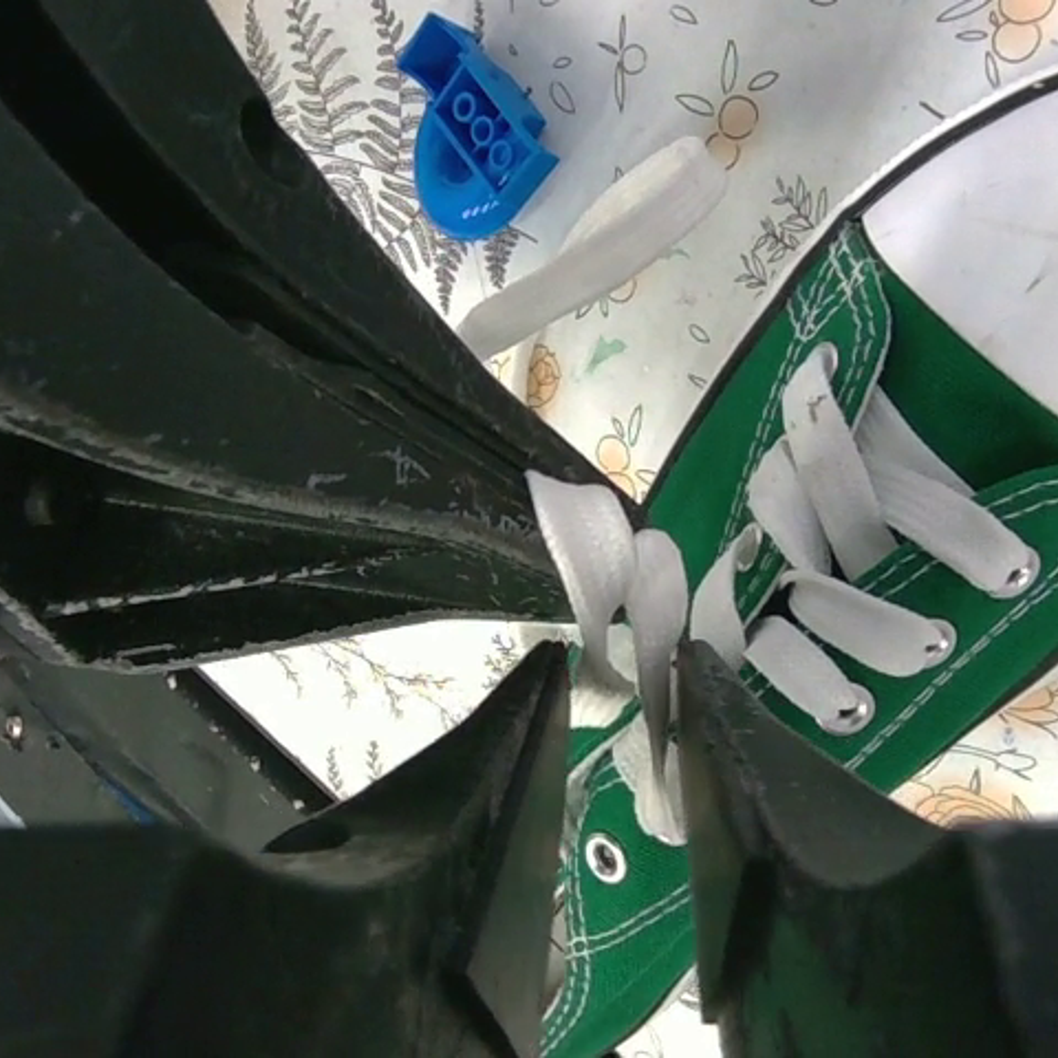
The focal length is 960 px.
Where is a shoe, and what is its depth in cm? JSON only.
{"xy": [1023, 386], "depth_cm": 14.8}
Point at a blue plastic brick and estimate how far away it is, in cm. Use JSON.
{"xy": [483, 164], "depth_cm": 22.6}
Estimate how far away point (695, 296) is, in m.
0.223
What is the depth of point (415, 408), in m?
0.110
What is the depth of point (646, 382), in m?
0.232
